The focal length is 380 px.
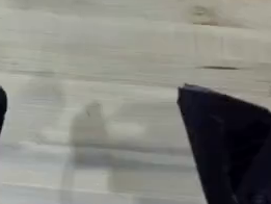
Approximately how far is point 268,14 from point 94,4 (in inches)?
9.47

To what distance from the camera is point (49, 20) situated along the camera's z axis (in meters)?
0.506

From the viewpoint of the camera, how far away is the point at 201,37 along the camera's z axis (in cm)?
52.8

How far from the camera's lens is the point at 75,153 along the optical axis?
1.648 feet

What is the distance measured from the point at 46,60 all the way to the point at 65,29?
0.051 metres

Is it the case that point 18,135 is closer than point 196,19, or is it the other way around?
point 18,135

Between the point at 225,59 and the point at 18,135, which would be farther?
the point at 225,59

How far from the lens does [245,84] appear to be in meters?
0.532

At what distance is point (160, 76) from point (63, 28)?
0.482ft

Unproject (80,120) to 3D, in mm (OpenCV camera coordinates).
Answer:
(-74, 24, 505)

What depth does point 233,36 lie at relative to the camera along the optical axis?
53.3 cm

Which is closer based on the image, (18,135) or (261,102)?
(18,135)

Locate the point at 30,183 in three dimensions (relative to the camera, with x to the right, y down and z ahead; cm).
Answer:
(-13.7, 10.7, 49.4)

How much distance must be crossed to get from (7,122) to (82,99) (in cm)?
10.4

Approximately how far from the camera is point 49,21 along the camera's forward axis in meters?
0.506

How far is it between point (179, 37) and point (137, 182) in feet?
0.664

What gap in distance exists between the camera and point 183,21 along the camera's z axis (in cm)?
52.6

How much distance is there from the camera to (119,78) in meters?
0.513

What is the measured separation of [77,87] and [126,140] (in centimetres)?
9.6

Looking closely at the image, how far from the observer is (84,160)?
0.503 m

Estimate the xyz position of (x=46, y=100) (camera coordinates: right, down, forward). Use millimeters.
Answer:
(-120, -2, 501)
